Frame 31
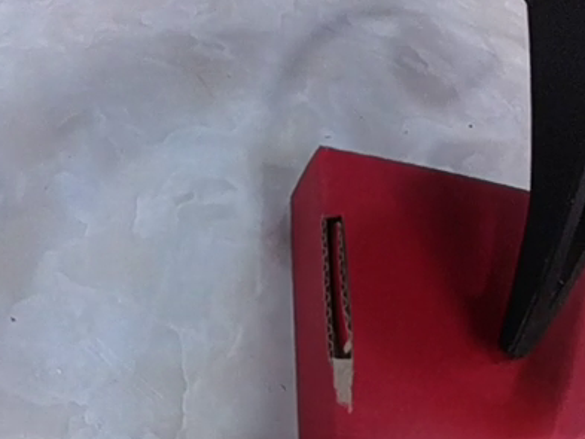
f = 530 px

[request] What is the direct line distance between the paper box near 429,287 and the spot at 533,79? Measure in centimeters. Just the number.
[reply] 5.2
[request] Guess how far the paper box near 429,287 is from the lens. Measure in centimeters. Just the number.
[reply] 11.7
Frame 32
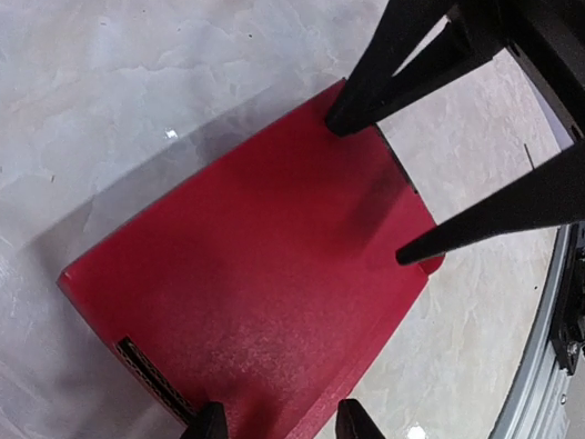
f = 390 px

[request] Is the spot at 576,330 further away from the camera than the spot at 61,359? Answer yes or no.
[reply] yes
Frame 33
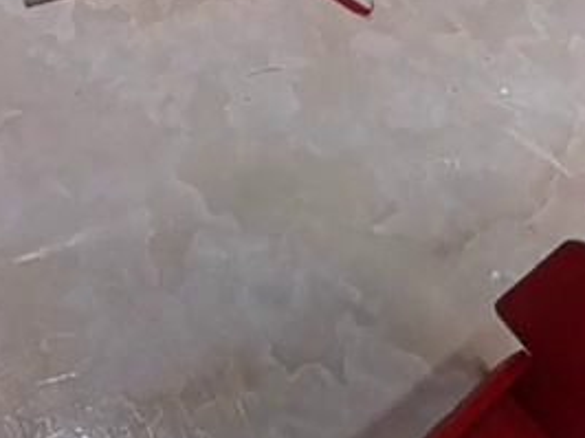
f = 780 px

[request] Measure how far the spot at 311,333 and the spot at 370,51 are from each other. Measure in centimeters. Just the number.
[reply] 11.2
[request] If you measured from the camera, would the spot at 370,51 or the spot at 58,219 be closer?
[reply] spot at 58,219
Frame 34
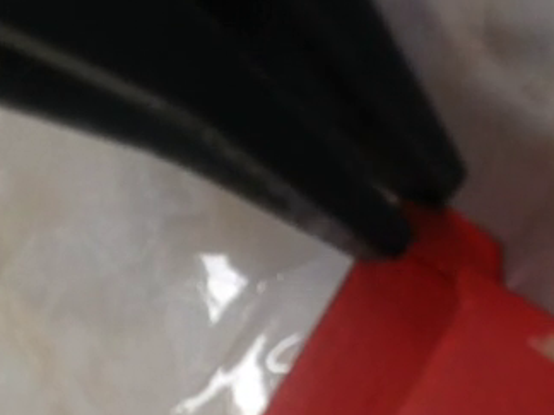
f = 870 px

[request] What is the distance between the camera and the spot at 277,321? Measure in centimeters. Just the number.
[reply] 14.2
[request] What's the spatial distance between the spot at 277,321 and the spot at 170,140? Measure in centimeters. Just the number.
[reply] 3.8
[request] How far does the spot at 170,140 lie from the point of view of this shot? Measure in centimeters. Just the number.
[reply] 12.0
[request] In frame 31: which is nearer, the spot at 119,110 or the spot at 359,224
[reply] spot at 359,224
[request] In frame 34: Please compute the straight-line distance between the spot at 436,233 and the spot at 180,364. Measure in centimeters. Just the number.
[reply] 5.3
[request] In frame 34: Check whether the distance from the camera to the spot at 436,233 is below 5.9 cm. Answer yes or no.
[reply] no
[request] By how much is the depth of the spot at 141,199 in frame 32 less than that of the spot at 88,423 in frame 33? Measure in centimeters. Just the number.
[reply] 9.2
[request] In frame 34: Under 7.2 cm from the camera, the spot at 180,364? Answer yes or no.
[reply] no
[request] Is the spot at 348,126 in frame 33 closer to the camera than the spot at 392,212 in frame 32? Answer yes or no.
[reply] no
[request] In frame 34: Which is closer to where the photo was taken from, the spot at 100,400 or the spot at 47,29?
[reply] spot at 47,29
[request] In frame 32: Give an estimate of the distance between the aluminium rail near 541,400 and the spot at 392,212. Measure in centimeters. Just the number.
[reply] 25.4
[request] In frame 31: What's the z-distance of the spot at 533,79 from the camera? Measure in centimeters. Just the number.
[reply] 9.5
